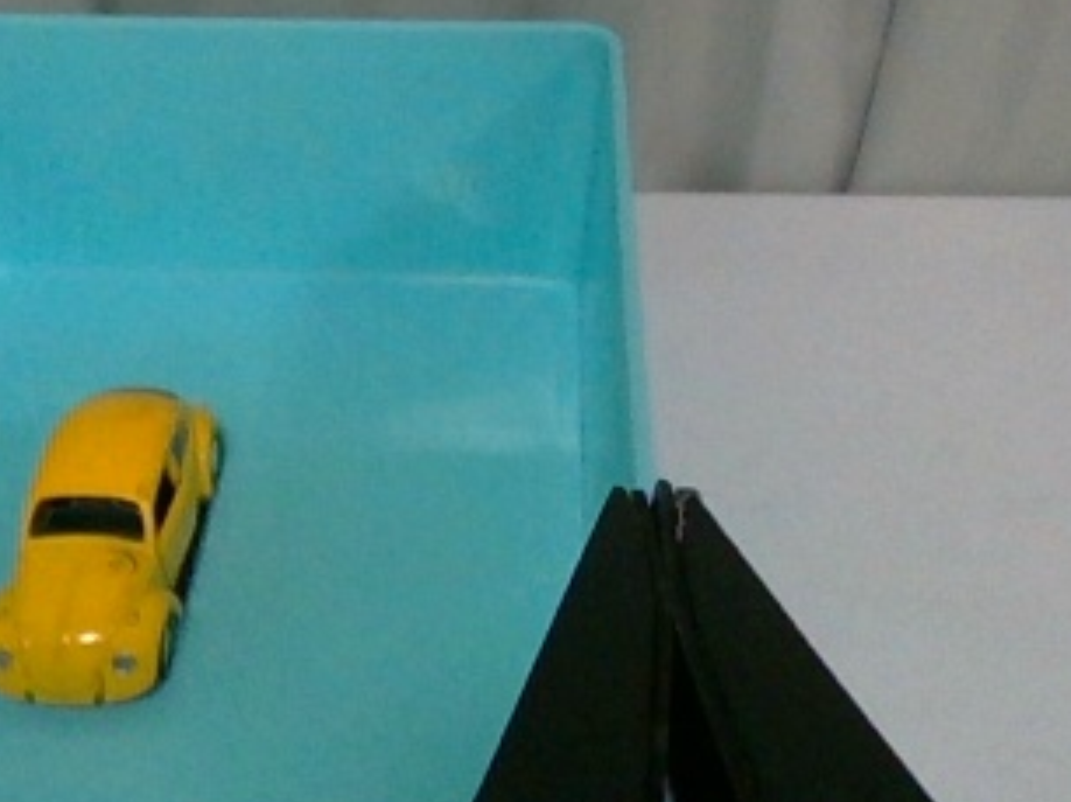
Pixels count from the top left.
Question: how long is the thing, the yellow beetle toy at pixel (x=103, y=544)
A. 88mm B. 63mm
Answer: A

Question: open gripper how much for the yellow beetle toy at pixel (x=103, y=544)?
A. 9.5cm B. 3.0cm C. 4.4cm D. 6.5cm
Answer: C

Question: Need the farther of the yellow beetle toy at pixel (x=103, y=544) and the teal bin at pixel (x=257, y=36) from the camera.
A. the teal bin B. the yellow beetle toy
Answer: A

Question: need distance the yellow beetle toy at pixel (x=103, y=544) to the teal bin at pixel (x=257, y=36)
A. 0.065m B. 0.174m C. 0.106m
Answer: B

